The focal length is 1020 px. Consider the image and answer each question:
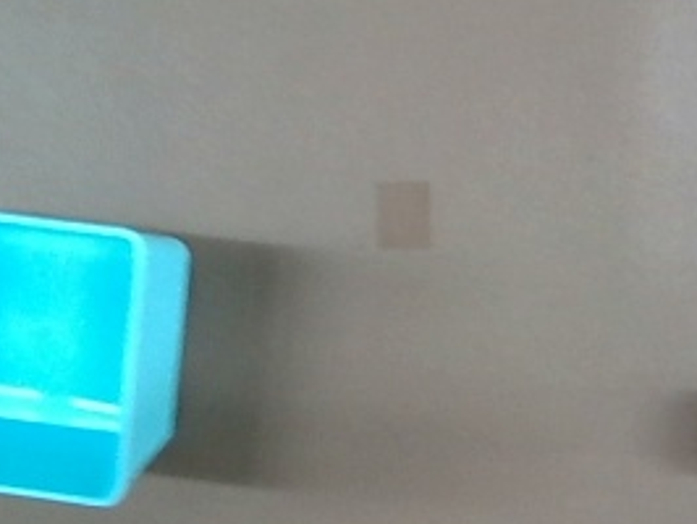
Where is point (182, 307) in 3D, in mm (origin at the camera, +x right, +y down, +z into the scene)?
(-71, 20, 465)

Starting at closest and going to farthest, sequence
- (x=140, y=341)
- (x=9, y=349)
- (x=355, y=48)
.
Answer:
(x=140, y=341) < (x=355, y=48) < (x=9, y=349)

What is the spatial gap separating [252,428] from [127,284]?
0.279 ft

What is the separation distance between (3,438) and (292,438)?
12.2 cm

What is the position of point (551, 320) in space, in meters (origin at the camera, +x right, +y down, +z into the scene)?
(0.090, 0.026, 0.442)

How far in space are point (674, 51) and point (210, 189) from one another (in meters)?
0.212

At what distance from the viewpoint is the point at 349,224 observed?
455 mm

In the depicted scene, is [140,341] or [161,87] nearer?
[140,341]

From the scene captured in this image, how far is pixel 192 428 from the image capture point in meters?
0.475

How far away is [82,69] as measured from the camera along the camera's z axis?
1.548 feet

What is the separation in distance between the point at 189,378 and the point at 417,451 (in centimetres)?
10.7

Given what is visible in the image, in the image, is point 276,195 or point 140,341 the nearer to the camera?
point 140,341

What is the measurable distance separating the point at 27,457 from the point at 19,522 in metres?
0.061

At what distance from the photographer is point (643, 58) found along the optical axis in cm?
42.7

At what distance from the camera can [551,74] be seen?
435 millimetres

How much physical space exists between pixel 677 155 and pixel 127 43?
0.246 meters

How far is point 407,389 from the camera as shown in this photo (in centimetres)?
45.6

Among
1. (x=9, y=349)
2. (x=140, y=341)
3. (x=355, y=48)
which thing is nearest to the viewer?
(x=140, y=341)

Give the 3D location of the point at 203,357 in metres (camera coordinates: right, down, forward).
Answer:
(-0.063, 0.043, 0.472)

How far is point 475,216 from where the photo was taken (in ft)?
1.460

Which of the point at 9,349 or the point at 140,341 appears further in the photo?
the point at 9,349

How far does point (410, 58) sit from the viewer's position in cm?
44.5

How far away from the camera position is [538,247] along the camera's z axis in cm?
44.1
